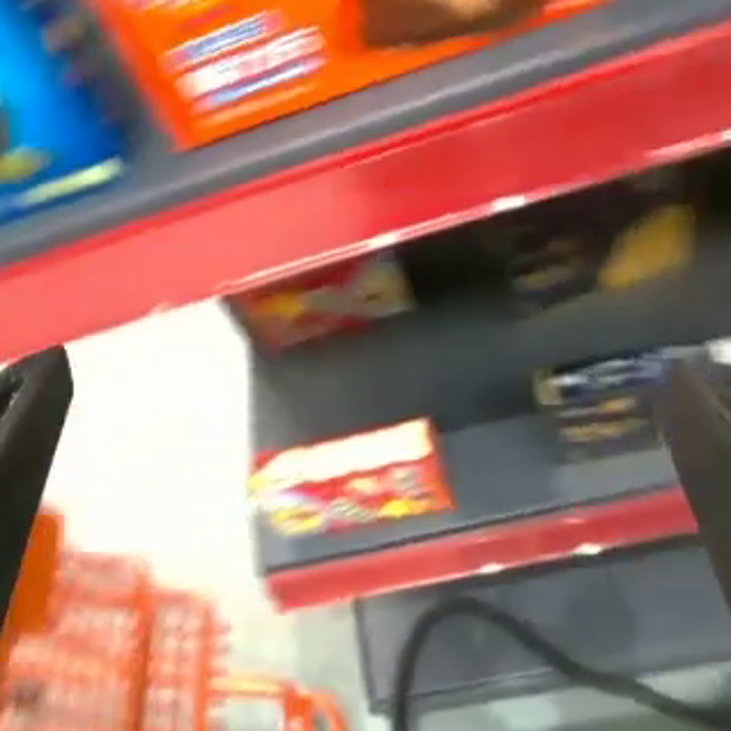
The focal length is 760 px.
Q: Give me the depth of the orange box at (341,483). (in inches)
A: 26.0
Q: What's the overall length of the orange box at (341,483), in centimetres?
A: 16.8
